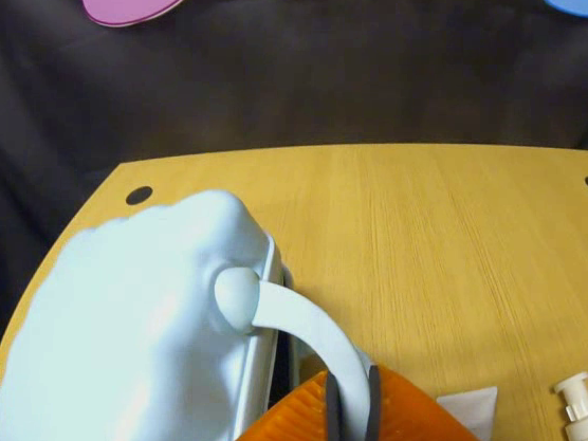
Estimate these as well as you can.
Relative to the camera, the surface at (534, 75) sits at a depth of 0.455 m.
The surface at (584, 105) has a depth from the camera of 0.467 m.
From the surface at (534, 75) to the surface at (289, 96) it is 0.463 m.
